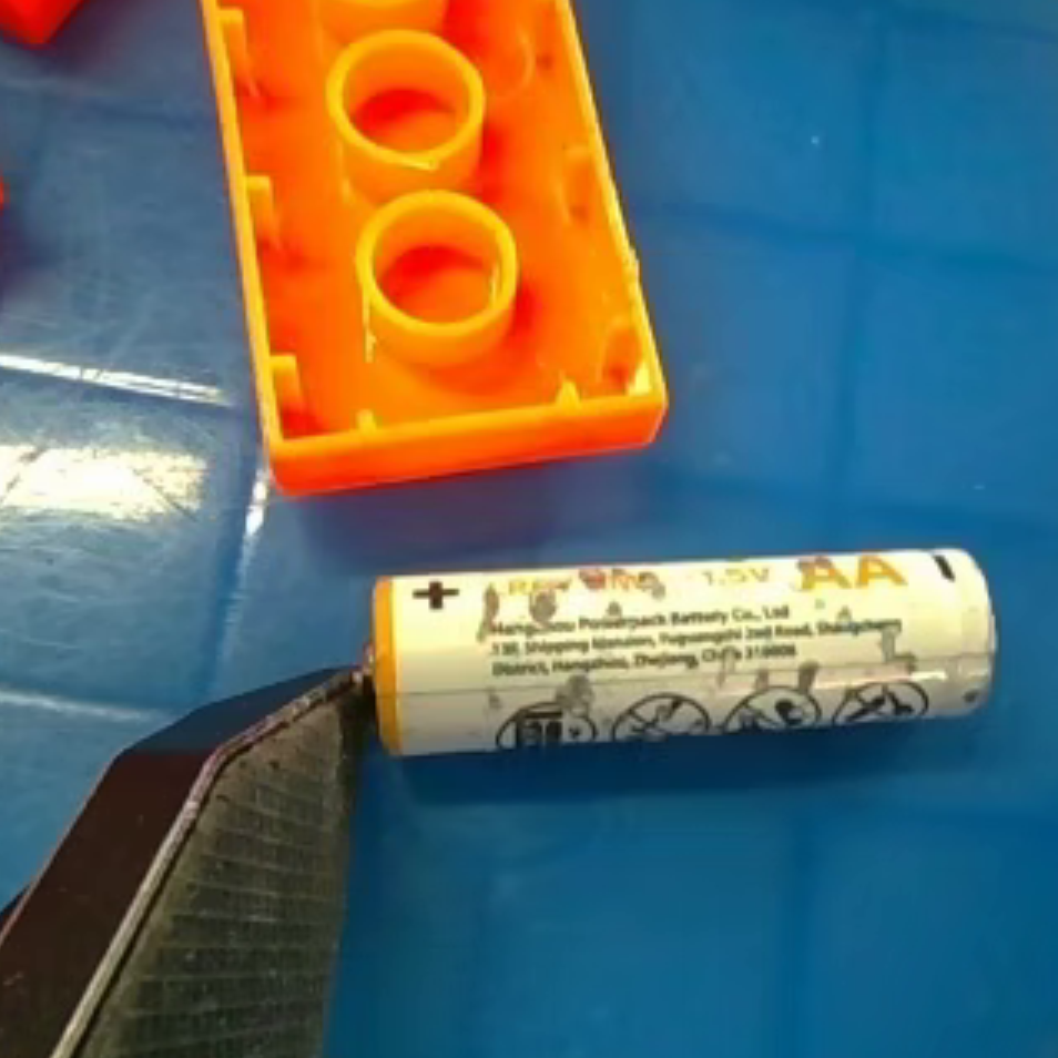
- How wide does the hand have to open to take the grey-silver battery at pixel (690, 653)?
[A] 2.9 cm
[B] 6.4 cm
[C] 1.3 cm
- C
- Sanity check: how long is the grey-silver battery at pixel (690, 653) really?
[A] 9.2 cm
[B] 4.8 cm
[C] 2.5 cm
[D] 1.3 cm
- B
